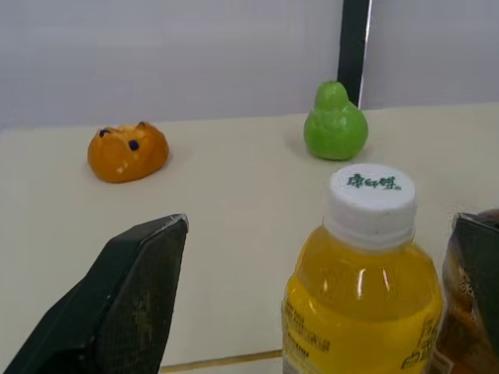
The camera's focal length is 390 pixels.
Q: The green pear width?
A. 2.8 cm
B. 7.0 cm
C. 4.4 cm
A: B
Q: distance from the green pear to the yellow bottle?
A. 33.1 cm
B. 22.4 cm
A: A
Q: If I'm looking through this camera, how far away is the yellow bottle?
A. 7.1 cm
B. 21.2 cm
C. 12.3 cm
A: C
